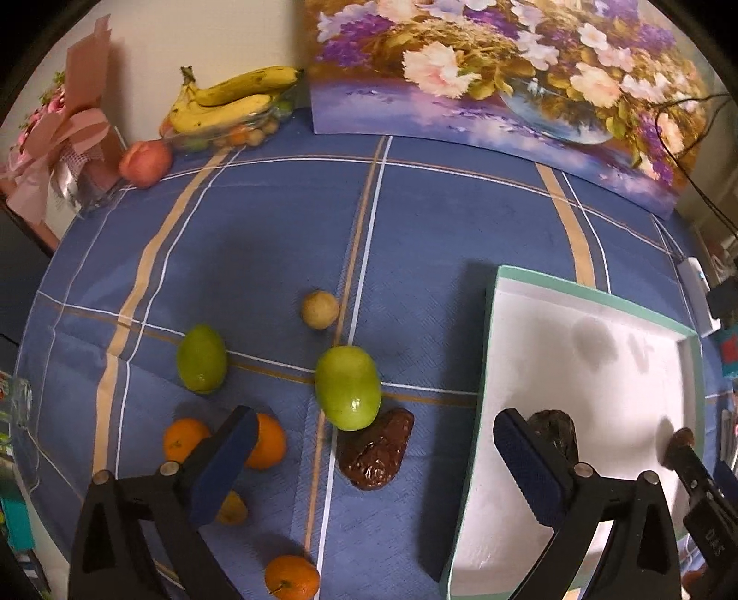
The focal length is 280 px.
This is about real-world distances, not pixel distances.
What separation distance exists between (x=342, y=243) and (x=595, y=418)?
255 millimetres

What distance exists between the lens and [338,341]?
7.75 inches

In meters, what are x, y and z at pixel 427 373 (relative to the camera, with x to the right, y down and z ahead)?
(0.037, 0.033, 0.187)

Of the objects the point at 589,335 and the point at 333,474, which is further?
the point at 589,335

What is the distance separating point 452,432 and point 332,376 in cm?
8.7

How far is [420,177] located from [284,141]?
0.192 m

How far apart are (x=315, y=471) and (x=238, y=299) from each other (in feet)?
0.471

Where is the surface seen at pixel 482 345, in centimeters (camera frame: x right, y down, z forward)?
(7.9, 1.5, 19.2)

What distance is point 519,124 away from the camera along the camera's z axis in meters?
0.248

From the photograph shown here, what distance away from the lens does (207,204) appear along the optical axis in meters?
0.255

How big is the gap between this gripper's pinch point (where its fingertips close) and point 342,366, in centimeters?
3.3

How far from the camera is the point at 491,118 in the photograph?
0.252m

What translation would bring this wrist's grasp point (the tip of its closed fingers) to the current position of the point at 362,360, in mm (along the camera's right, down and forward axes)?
(-6, -14, 31)

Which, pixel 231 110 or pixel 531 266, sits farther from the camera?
pixel 231 110

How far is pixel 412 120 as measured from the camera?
276 mm

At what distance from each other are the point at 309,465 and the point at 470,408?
114 mm

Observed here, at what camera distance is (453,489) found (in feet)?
0.512

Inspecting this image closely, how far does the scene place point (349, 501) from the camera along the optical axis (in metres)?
0.155

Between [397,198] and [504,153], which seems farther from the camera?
[504,153]

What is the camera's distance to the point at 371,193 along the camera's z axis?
0.814 ft

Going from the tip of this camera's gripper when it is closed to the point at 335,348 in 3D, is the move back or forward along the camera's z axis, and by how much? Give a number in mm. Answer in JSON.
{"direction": "forward", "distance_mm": 33}

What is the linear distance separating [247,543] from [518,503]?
19.0 cm

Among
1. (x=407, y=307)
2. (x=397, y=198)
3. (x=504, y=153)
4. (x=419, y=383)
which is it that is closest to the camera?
(x=419, y=383)

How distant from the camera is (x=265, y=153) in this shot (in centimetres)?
29.1

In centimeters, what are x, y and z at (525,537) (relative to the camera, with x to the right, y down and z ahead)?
(10.8, 15.0, 13.5)

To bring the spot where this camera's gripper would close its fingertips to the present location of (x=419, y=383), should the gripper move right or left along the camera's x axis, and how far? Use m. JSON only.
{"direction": "right", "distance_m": 0.031}

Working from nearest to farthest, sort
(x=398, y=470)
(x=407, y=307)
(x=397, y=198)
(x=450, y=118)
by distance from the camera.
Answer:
(x=398, y=470), (x=407, y=307), (x=397, y=198), (x=450, y=118)
